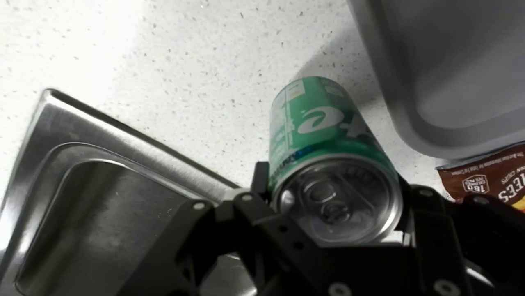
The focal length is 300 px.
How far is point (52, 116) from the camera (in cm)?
25.0
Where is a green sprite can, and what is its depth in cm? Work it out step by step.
Location: (334, 188)
Opposite edges: (272, 201), (374, 136)
Span in pixels = √((374 - 272)² + (201 - 136)²) = 121 px
Actual span ≈ 5.4 cm
Distance = focal length · actual span / span in pixels = 300 · 5.4 / 121 = 13.4 cm
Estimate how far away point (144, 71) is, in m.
0.226
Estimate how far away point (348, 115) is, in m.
0.145
